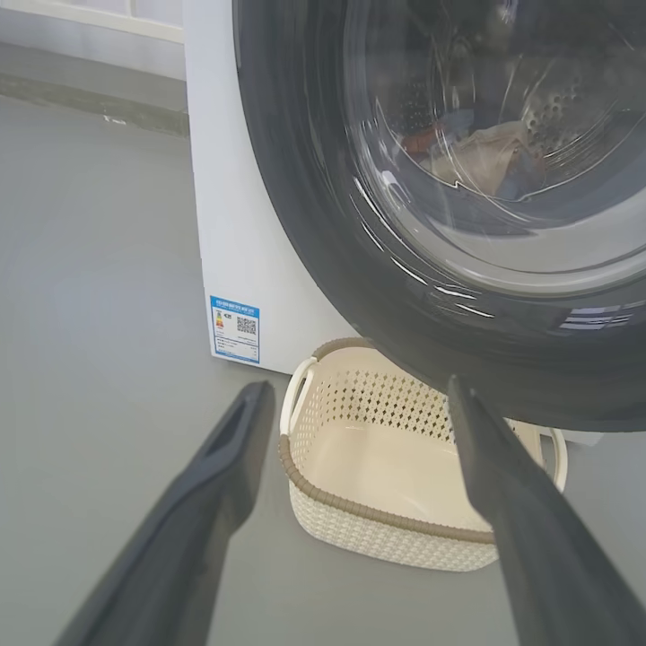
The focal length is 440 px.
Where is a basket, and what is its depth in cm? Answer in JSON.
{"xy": [368, 454], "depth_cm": 56.8}
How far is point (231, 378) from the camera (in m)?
0.61
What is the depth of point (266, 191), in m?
0.40
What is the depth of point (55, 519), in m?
0.43
